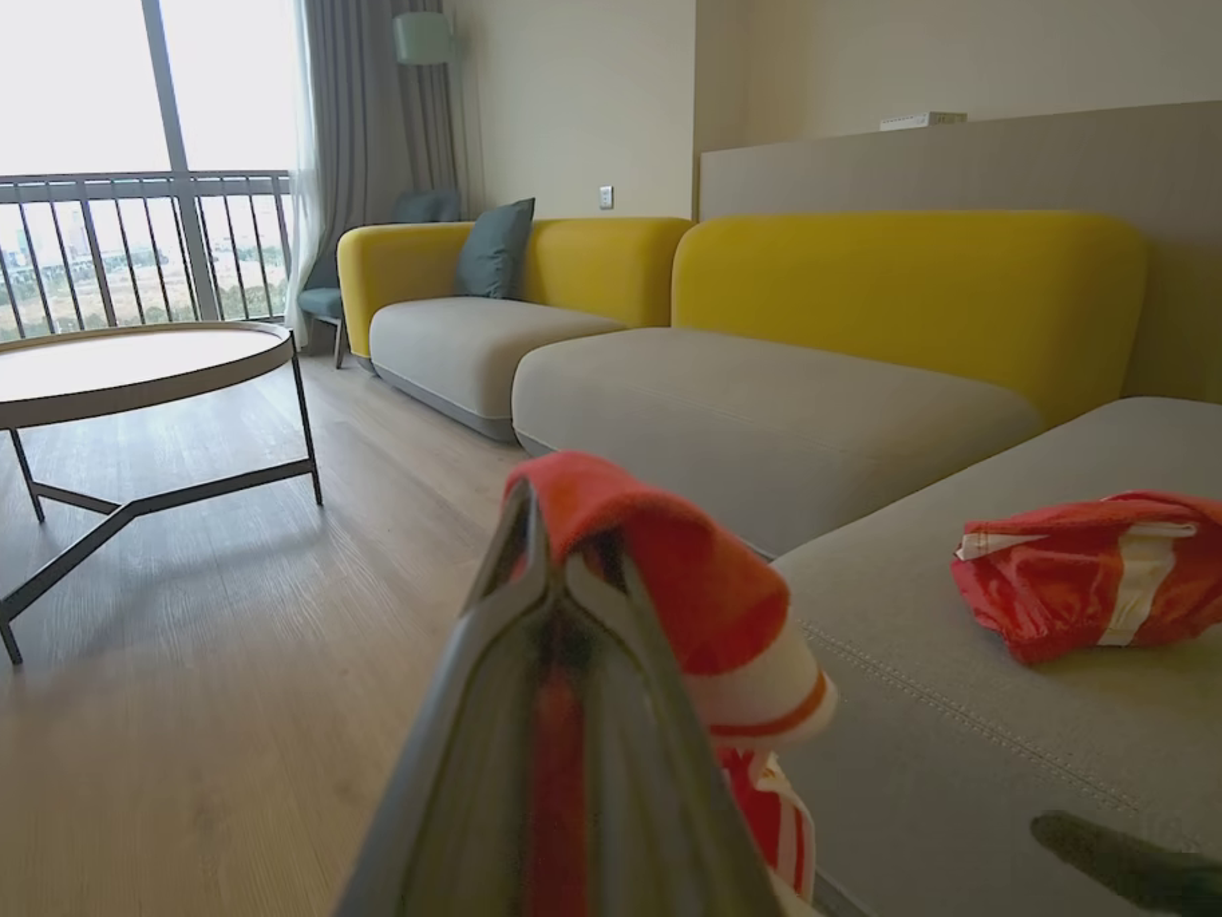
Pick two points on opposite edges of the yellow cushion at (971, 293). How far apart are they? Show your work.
True size: about 105.5 cm
Opposite edges: (699, 225), (1133, 334)
Size in the image = sqrt((1133 - 699)^2 + (334 - 225)^2) = 447 px
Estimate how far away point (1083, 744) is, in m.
0.426
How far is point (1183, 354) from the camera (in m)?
1.193
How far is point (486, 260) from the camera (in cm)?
261.5
